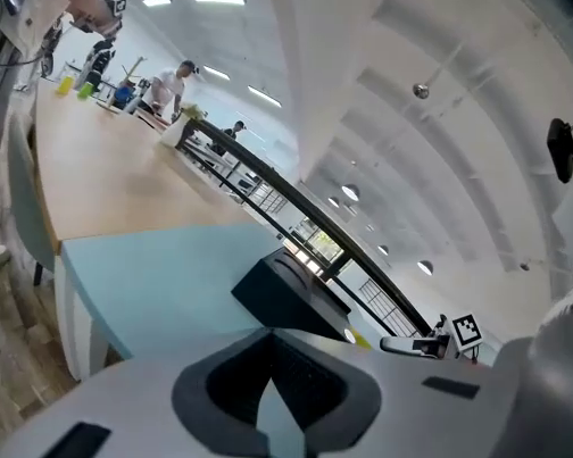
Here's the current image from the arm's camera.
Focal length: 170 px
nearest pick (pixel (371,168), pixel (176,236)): pixel (176,236)
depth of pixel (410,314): 931 millimeters
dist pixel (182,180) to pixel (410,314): 1458 millimeters
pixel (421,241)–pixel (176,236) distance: 6589 millimeters
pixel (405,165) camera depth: 3666 millimeters
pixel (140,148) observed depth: 485 millimeters
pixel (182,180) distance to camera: 554 millimeters
